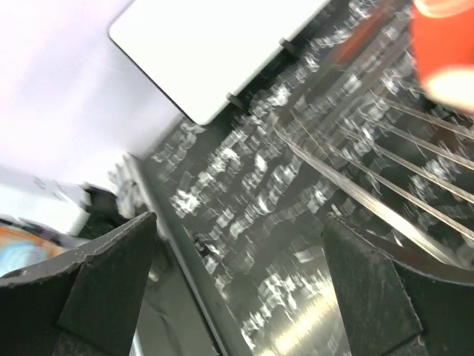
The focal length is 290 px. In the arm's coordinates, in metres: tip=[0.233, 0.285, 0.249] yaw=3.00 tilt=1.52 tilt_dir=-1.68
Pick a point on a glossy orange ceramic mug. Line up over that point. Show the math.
Glossy orange ceramic mug: pixel (441, 26)
Spot straight below the gripper: (363, 307)
Gap right in the image ≈ 0.158 m
Gap up in the image ≈ 0.200 m
Image right, in the arm's axes = (cos(yaw), sin(yaw)) = (cos(3.00), sin(3.00)) = (-0.990, 0.141)
Image up, in the arm's axes = (-sin(yaw), cos(yaw)) = (-0.141, -0.990)
Move = gap right · image right + gap up · image up = 0.158 · (-0.990, 0.141) + 0.200 · (-0.141, -0.990) = (-0.185, -0.176) m
Goal = tip + move = (0.233, 0.285) + (-0.185, -0.176) = (0.048, 0.109) m
Length of the move = √((-0.185)² + (-0.176)²) = 0.255 m
Lined up already (within 0.02 m)? 0.255 ≥ 0.02, so no
